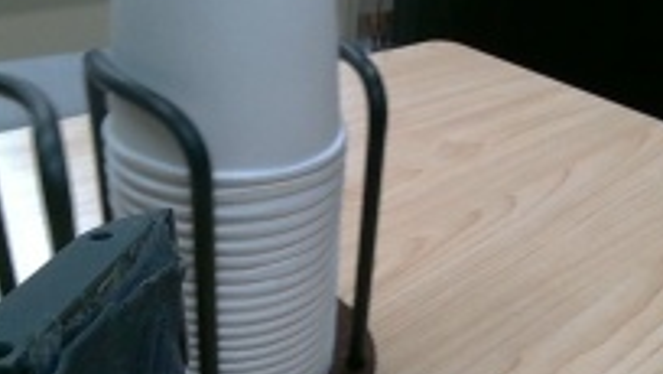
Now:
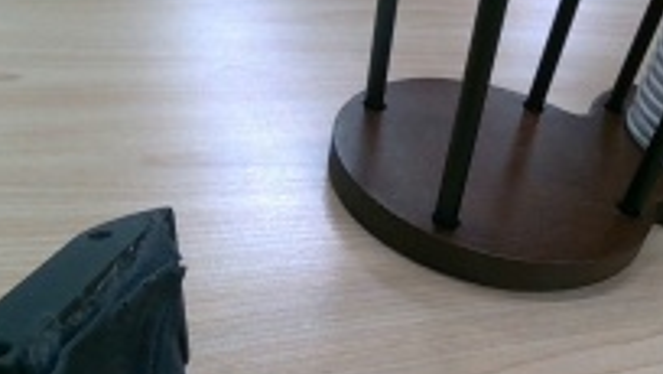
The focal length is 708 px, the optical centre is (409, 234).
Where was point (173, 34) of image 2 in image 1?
out of view
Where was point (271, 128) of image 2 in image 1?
out of view
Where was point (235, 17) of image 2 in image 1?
out of view
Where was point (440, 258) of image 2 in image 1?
out of view
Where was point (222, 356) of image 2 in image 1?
out of view
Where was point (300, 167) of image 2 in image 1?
out of view
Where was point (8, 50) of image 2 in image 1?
out of view
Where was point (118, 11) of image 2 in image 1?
out of view
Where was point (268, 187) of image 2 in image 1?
out of view
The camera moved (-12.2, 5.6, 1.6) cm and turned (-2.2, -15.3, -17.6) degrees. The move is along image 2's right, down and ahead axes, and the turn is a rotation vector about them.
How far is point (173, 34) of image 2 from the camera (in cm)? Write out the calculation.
Match in image 1: out of view, so can't triangulate
Depth by eye ≈ 28.2 cm
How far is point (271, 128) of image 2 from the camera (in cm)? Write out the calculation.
Match in image 1: out of view, so can't triangulate
Depth by eye ≈ 24.0 cm
